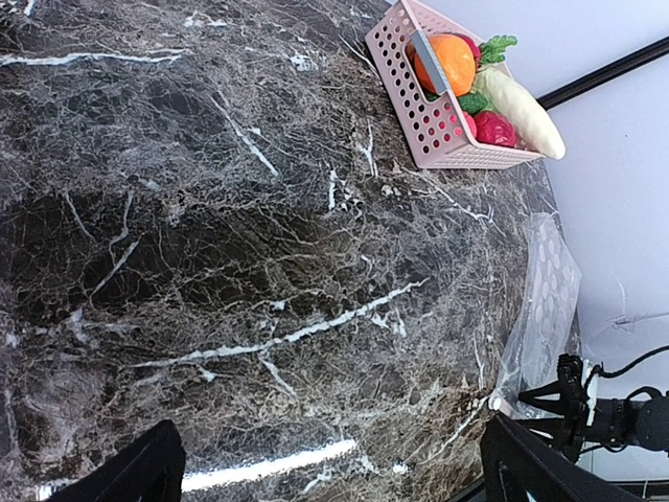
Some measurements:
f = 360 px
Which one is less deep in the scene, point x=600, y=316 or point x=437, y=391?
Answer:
point x=437, y=391
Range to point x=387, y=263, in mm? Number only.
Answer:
324
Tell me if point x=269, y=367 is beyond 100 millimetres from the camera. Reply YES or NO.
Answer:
YES
